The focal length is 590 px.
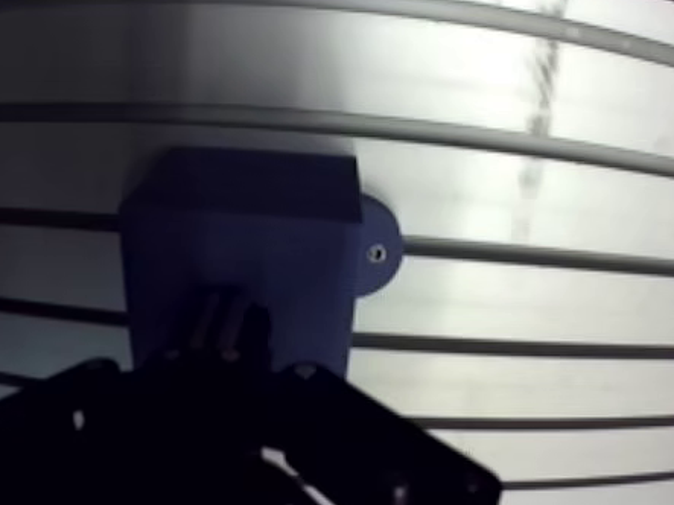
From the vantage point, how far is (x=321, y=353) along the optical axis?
186mm

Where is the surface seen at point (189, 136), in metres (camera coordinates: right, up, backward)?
(-0.060, 0.047, -0.228)

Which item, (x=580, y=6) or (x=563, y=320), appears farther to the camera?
(x=563, y=320)

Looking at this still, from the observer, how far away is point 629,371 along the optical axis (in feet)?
0.92

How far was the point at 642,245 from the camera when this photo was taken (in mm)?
248

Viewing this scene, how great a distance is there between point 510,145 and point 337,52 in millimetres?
81

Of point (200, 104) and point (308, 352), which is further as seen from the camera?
point (200, 104)

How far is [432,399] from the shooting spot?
286mm

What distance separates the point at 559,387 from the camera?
0.28m

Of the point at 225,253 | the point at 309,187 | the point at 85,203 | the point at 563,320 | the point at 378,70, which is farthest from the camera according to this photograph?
the point at 563,320

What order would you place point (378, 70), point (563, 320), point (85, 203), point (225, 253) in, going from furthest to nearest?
point (563, 320), point (85, 203), point (378, 70), point (225, 253)

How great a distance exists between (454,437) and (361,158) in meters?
0.16

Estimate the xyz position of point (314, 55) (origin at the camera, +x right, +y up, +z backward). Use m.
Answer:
(-0.009, 0.075, -0.214)

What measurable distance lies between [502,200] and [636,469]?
212 millimetres

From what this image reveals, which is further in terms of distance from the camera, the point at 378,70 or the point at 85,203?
the point at 85,203

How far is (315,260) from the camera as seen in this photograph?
17.6 cm

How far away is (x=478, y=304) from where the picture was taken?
0.26 m

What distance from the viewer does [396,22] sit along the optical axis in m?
0.21

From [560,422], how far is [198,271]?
226 millimetres

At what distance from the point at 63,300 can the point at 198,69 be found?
13.2 cm

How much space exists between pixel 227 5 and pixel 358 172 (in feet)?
0.27

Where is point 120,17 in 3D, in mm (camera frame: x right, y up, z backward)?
(-85, 93, -205)

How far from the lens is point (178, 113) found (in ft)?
0.75
